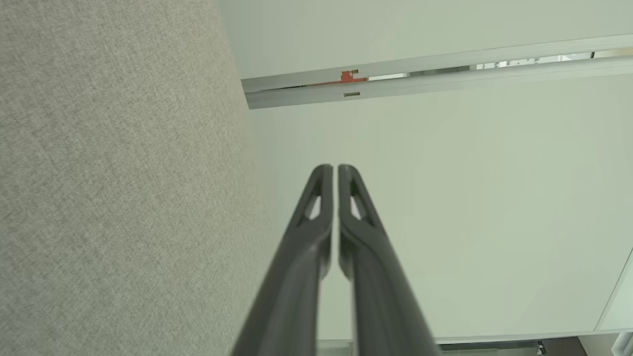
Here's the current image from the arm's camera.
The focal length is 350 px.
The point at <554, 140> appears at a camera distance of 76.7 centimeters.
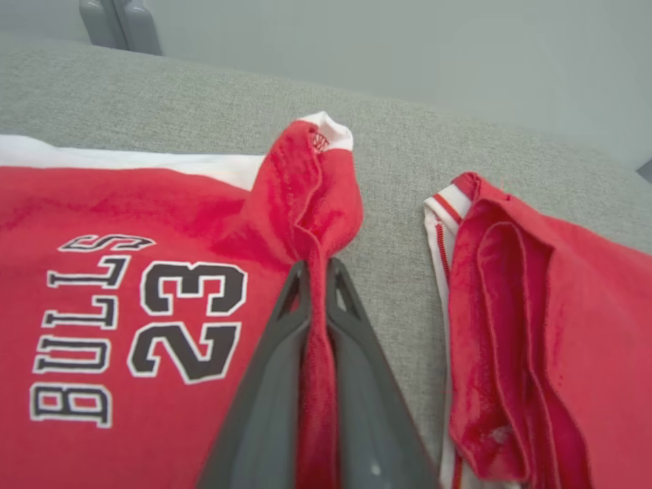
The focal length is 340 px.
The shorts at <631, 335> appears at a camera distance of 12.8 centimeters.
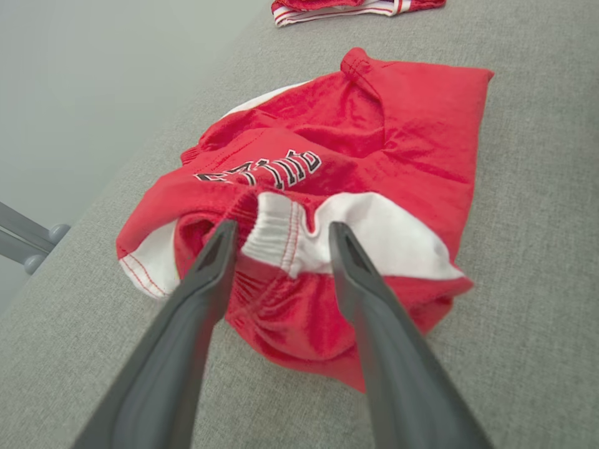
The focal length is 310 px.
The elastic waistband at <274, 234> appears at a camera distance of 10.6 centimeters.
